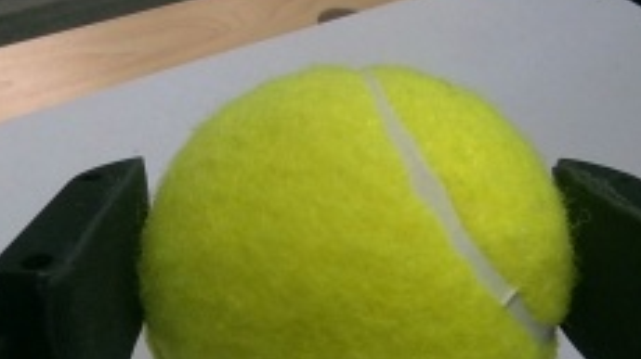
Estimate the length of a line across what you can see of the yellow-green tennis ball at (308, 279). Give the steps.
Actual size ≈ 6.6 cm
Edge pixels: (143, 279), (569, 279)
Apparent size = 569 − 143 = 426 px
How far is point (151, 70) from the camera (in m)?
0.426
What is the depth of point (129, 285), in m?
0.098
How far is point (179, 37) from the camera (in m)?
0.457
